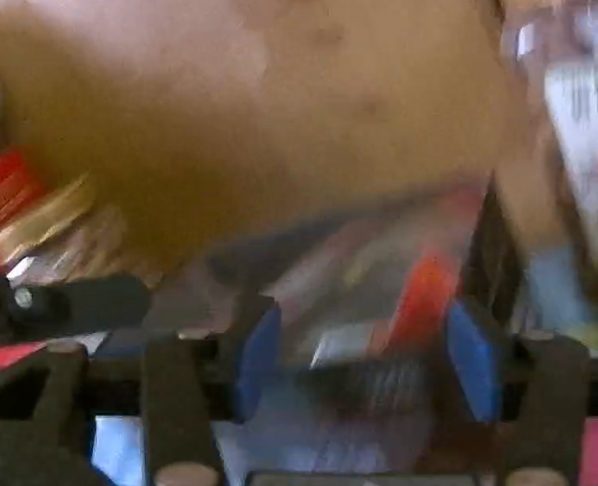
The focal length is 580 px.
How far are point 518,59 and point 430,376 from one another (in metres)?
0.14

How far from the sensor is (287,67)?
1.220ft

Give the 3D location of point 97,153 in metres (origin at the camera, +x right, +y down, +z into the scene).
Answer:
(-0.171, -0.071, 0.473)

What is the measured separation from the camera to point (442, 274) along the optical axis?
20.7 centimetres

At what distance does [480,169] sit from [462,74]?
0.07m

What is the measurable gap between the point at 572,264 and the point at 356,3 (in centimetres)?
19.5

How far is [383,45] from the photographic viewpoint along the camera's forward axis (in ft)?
1.12

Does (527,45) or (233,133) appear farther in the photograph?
(233,133)

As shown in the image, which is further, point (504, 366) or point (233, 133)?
point (233, 133)

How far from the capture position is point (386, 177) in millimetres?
393

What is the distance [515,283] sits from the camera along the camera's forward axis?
255mm

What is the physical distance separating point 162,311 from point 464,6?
23.9cm

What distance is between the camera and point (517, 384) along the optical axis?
0.09m

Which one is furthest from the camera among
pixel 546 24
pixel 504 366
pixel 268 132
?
pixel 268 132

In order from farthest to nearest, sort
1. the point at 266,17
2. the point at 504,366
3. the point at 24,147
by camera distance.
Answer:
the point at 24,147 → the point at 266,17 → the point at 504,366

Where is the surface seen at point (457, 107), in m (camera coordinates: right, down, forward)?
(0.097, -0.083, 0.348)

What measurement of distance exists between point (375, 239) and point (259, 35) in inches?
7.03

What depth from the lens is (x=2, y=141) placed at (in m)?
0.50

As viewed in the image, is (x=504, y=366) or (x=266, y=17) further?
(x=266, y=17)

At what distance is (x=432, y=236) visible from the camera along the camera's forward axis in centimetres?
23.5

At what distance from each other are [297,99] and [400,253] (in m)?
0.18

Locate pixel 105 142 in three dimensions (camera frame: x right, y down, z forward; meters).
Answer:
(-0.160, -0.079, 0.463)

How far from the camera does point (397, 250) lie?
0.791ft
